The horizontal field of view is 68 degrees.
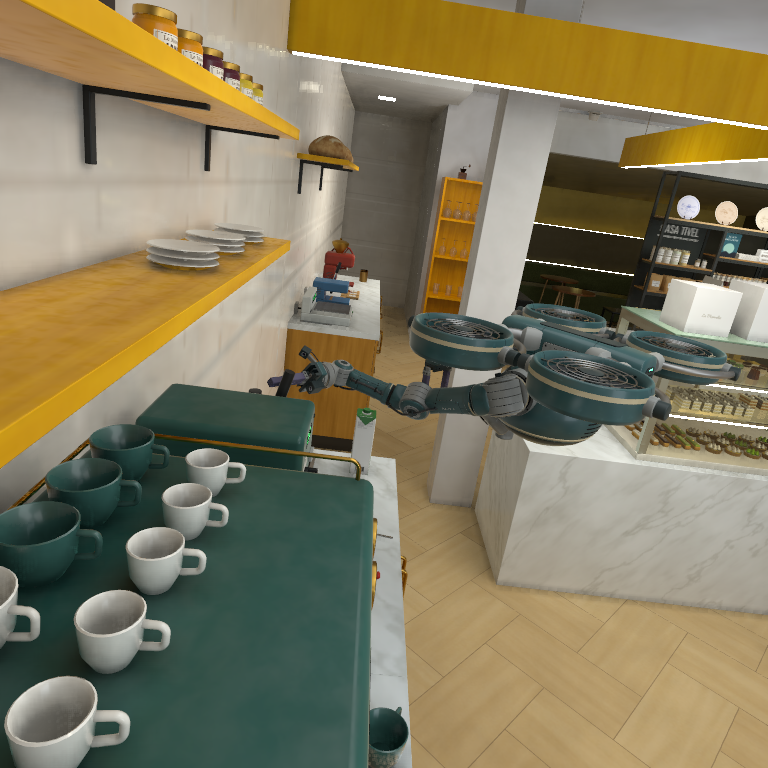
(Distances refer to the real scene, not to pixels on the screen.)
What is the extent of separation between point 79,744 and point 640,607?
3072 millimetres

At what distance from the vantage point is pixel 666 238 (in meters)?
6.823

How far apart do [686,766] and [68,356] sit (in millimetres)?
2553

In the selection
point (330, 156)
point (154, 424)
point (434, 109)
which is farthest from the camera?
point (434, 109)

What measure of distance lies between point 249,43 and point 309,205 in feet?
7.505

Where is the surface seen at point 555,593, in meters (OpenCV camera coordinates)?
(0.891, 1.089, 2.936)

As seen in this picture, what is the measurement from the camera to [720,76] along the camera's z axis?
2601 millimetres

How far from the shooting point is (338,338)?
12.582ft

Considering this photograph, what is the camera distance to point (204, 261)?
1.091 meters

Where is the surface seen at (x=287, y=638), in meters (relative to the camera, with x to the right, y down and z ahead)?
(-0.103, 0.273, 0.605)

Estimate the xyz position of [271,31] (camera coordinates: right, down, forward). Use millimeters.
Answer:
(-439, -1375, 2204)

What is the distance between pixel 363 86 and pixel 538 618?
5431mm

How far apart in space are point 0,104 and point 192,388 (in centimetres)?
67.8

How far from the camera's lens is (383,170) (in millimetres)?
8482

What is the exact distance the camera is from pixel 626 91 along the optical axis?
2.620 metres

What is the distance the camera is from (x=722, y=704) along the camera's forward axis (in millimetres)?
2400

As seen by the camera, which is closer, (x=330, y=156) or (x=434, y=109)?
(x=330, y=156)

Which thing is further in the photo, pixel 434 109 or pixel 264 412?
pixel 434 109

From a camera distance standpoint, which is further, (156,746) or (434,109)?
(434,109)

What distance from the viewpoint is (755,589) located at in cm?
295.4

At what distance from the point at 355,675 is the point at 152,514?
372 millimetres

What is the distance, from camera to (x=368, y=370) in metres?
3.914

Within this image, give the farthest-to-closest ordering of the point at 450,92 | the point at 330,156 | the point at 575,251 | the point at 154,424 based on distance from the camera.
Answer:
the point at 575,251
the point at 450,92
the point at 330,156
the point at 154,424
